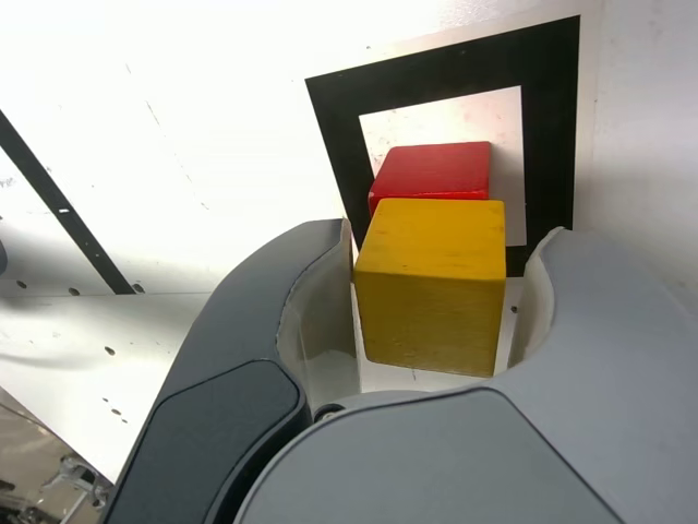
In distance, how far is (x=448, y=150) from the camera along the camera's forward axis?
165mm

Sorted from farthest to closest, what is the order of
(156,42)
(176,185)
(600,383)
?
(176,185)
(156,42)
(600,383)

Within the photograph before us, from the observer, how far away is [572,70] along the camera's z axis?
0.14 m

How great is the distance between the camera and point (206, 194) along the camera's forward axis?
0.22 m

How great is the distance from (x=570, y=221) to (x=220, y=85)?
158 millimetres

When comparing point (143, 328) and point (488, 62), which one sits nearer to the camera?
point (488, 62)

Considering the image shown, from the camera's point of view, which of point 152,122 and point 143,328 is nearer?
point 152,122

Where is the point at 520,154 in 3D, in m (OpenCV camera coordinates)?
(0.068, -0.042, 0.166)

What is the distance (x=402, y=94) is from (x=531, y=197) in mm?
68

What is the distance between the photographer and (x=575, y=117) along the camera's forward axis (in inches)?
5.99

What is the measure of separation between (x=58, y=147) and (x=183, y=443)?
0.23 meters

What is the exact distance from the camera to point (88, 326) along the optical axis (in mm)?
338

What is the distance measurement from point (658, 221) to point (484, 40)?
99mm

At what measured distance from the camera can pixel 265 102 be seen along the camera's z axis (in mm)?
180

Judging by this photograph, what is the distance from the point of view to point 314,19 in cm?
15.5

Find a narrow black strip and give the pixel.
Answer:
(55,195)

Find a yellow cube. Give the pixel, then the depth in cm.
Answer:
[431,283], 11.1 cm

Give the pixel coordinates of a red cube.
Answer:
(435, 170)

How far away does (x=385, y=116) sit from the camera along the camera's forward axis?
0.559 ft

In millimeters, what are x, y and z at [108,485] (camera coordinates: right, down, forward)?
(-1577, 1479, 2803)
